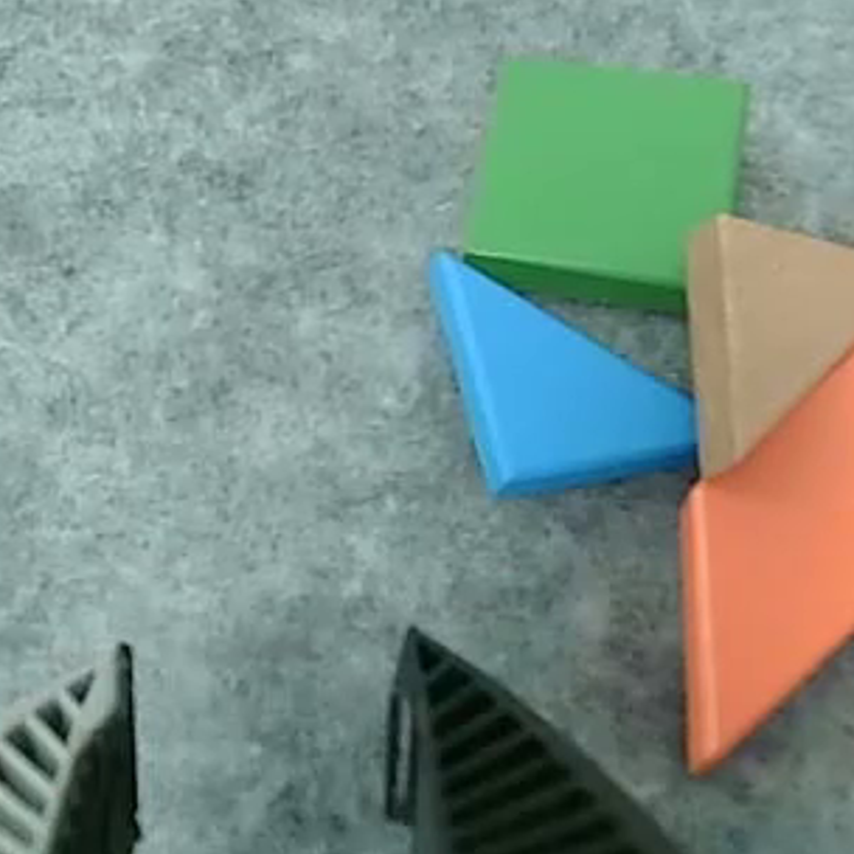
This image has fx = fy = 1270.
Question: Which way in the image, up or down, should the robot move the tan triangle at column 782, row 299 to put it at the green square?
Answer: up

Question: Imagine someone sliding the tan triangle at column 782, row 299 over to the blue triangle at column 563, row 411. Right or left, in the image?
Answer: left

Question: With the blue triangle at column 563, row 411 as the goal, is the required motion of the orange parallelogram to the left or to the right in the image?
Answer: left

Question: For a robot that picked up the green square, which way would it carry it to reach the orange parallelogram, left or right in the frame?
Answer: right

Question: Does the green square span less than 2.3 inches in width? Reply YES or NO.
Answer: YES

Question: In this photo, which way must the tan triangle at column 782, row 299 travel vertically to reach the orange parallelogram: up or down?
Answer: down

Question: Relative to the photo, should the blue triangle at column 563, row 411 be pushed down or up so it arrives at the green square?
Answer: up

